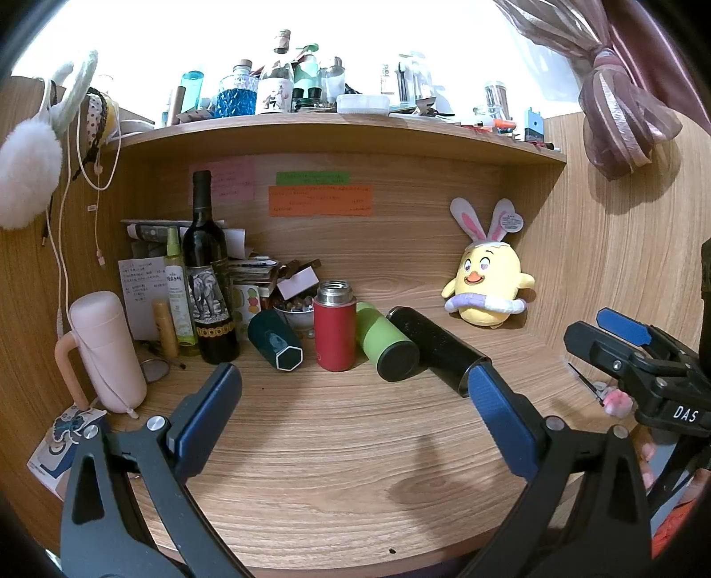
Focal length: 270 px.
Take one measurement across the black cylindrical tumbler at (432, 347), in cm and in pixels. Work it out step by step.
True size ≈ 6.7 cm
Endpoints: (419, 365), (446, 329)
Size in the image = √((446 − 419)² + (365 − 329)²) = 45 px
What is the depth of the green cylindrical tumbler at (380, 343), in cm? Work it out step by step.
True size ≈ 6.3 cm
Endpoints: (367, 358), (396, 326)
Size in the image = √((396 − 367)² + (358 − 326)²) = 43 px
Distance from the camera = focal length × true size ÷ size in the image = 270 × 6.3 ÷ 43 = 39.6 cm
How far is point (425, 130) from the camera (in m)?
0.312
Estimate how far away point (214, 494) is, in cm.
17.8
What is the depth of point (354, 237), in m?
0.570
